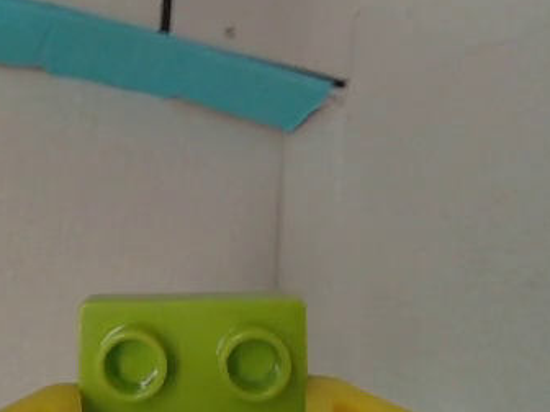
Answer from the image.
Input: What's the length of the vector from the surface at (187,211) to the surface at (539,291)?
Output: 3.9 in
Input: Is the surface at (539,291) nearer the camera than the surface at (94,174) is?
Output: Yes
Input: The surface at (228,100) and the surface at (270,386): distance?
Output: 5.3 in
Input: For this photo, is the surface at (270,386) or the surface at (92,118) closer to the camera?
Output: The surface at (270,386)
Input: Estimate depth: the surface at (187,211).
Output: 7.9 in
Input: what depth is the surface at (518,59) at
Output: 6.2 in
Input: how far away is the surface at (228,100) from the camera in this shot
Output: 8.1 in
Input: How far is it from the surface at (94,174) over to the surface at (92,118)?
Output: 0.7 in
